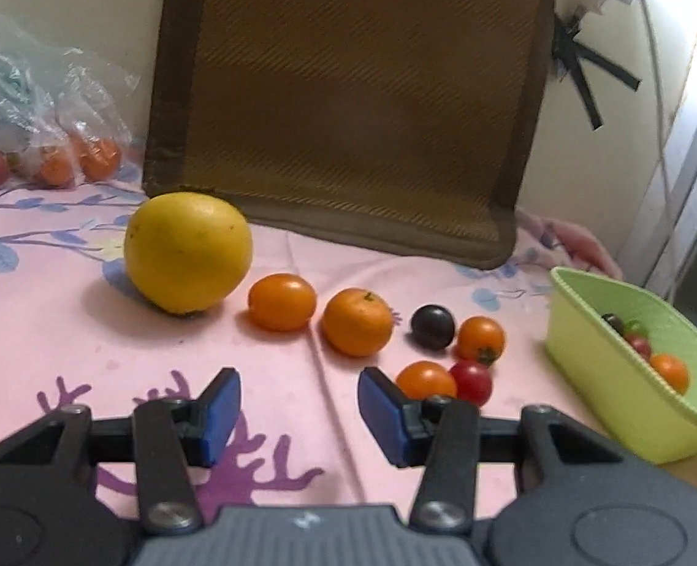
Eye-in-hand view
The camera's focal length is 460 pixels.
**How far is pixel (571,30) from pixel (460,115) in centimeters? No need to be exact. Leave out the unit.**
18

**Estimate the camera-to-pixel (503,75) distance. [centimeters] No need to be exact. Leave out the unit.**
42

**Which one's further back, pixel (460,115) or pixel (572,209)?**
pixel (572,209)

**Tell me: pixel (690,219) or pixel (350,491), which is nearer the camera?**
pixel (350,491)

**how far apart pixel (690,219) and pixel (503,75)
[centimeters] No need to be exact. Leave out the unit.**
39

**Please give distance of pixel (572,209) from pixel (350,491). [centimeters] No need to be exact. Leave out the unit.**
53

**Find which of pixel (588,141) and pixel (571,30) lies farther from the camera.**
pixel (588,141)

